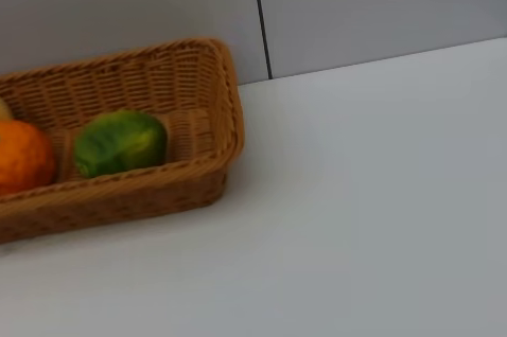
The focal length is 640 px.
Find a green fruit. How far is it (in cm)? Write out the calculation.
Position in the image: (121, 142)
Edges: (75, 150), (166, 133)
Size in the image = √((166 − 75)² + (150 − 133)²) = 93 px
Real size ≈ 7.7 cm
Distance = focal length × real size ÷ size in the image = 640 × 7.7 ÷ 93 = 53.0 cm
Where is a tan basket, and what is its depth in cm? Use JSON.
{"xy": [180, 82], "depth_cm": 63.8}
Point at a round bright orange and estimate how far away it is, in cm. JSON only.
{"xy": [9, 158], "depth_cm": 53.5}
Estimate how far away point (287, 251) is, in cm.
51.0
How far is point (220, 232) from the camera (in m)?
0.534
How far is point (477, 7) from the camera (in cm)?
66.0
